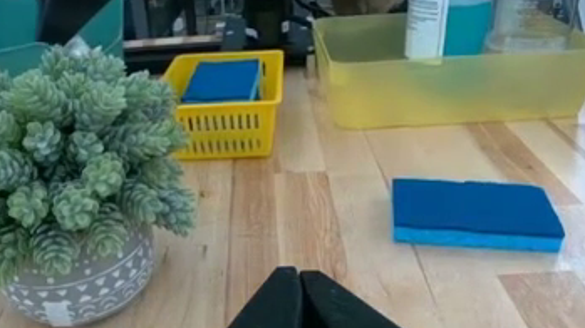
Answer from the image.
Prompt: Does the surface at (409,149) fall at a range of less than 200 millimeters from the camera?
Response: no

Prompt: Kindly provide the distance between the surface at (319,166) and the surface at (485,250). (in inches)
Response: 6.3 inches

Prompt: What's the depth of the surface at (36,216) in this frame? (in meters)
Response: 0.236 meters

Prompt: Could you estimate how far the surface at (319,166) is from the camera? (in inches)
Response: 18.4 inches

